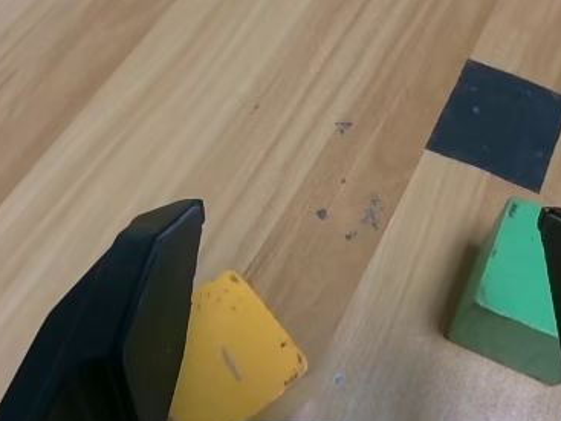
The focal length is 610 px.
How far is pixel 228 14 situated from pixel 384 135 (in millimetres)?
102

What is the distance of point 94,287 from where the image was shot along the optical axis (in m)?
0.091

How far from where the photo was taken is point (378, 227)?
0.770 ft

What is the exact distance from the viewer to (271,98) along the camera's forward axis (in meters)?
0.269

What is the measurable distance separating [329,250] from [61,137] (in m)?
0.125

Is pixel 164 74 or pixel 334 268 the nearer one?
pixel 334 268

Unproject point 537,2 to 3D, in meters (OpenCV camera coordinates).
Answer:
(0.127, -0.103, 0.288)

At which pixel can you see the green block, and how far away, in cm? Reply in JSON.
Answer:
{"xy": [517, 300], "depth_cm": 17.6}

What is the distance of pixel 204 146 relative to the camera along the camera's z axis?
0.847 ft

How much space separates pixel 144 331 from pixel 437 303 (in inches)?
5.96

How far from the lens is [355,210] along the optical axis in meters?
0.239

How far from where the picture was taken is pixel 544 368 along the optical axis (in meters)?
0.192

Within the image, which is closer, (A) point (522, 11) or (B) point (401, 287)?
(B) point (401, 287)

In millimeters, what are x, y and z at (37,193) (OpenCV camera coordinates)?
(-97, -7, 251)

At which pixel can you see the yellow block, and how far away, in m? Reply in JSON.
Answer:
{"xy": [234, 355], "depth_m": 0.173}

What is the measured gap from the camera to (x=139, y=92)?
27.4cm

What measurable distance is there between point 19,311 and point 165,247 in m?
0.150

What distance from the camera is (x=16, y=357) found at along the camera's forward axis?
0.219 metres

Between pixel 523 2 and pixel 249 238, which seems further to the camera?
pixel 523 2
